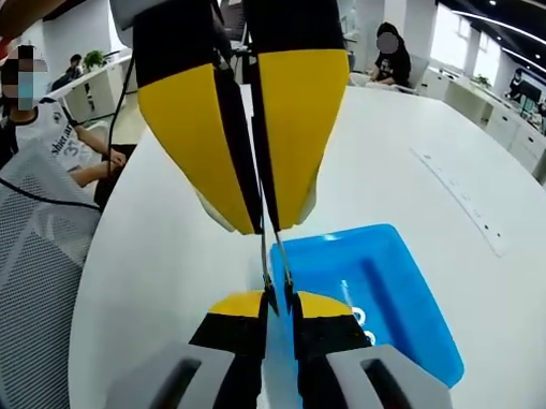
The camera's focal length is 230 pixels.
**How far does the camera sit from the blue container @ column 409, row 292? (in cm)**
16.5 cm.

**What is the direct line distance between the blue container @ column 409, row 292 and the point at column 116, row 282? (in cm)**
29.5 cm.

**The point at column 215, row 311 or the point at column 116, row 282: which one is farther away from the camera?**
The point at column 116, row 282.

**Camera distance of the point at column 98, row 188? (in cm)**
62.0 cm.

